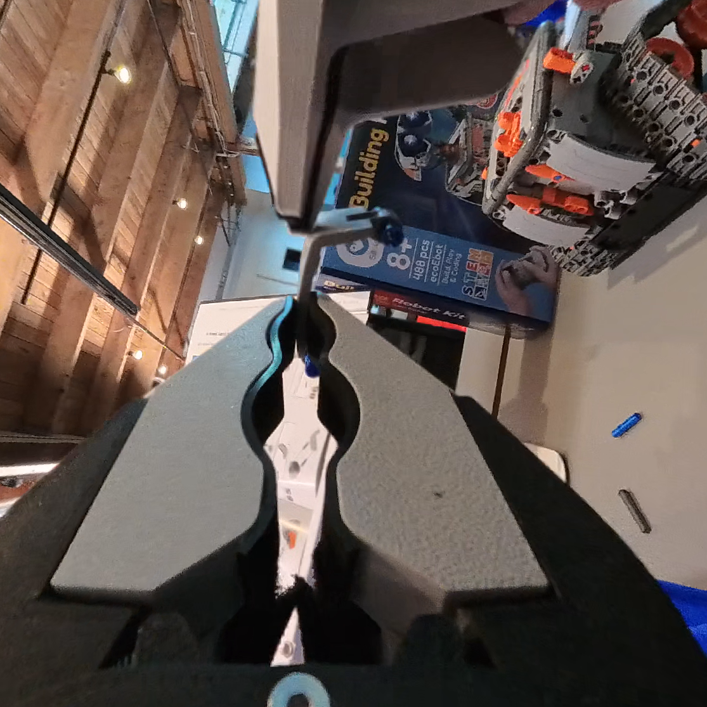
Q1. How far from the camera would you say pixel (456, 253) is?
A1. 496 mm

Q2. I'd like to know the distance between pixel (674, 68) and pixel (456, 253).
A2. 215 mm

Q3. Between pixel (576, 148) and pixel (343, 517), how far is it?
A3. 299 mm

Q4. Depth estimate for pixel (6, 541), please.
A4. 65 mm

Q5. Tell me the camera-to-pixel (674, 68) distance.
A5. 309 mm

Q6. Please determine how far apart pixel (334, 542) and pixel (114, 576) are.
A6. 29 mm

